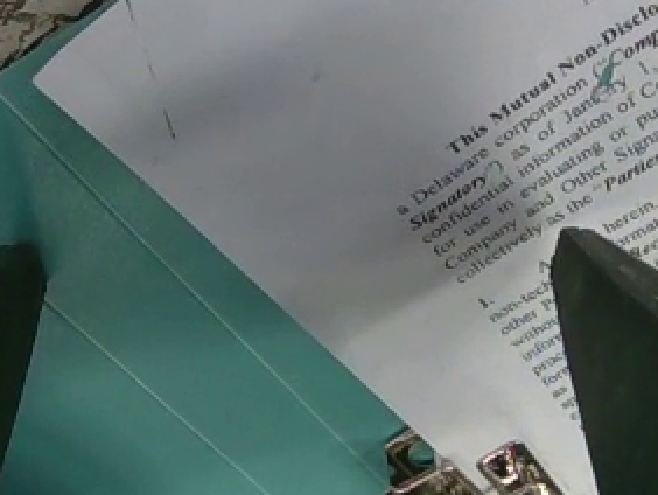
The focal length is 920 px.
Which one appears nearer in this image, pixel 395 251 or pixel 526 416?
pixel 395 251

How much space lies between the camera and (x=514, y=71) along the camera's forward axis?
144 millimetres

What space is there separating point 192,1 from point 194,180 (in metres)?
0.03

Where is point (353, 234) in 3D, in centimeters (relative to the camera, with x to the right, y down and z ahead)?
(0.4, -0.2, 15.9)

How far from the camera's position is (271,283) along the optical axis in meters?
0.16

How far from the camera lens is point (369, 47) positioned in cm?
13.8

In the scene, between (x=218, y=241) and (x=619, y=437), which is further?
(x=218, y=241)

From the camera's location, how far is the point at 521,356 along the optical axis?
0.18 metres

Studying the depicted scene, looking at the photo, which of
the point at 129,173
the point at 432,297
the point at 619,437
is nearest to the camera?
the point at 619,437

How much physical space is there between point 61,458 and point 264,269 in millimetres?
58

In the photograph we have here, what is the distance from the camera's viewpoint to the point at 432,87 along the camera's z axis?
14.4 cm

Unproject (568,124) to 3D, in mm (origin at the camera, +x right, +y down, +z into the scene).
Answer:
(40, -20, 151)

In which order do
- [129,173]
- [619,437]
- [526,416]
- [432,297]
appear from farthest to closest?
[526,416] > [432,297] > [129,173] > [619,437]

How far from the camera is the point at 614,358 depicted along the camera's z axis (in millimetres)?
123

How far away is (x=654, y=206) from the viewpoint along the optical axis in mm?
164

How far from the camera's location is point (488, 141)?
0.15 m

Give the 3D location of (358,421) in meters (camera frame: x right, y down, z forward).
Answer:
(0.006, 0.034, 0.187)

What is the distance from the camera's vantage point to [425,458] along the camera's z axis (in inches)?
7.66

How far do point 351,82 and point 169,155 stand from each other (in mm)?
31

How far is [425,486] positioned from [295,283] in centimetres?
6.0

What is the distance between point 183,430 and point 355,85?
0.08 meters

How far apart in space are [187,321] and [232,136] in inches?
1.52
